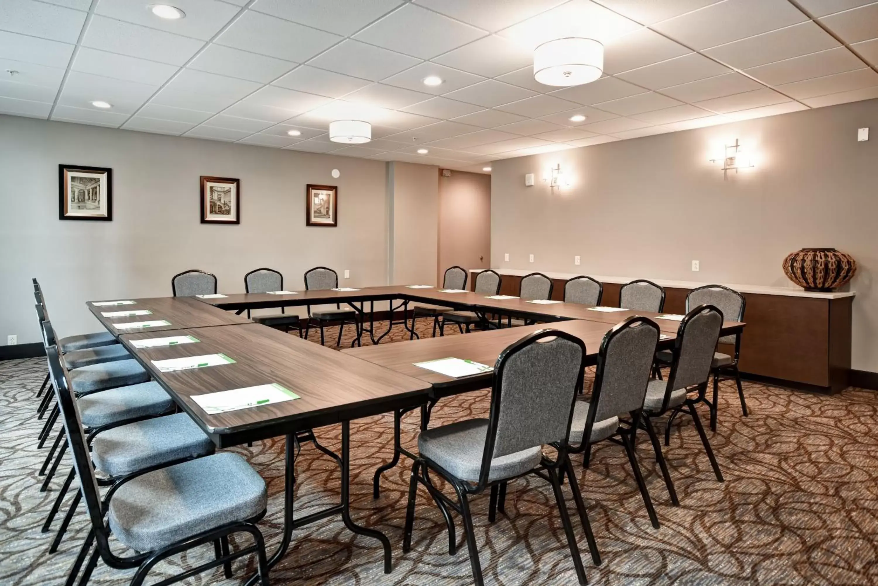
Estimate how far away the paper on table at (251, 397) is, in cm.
179.3
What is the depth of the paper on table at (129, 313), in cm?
391.6
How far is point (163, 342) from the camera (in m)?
2.83
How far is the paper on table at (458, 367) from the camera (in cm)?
227.7
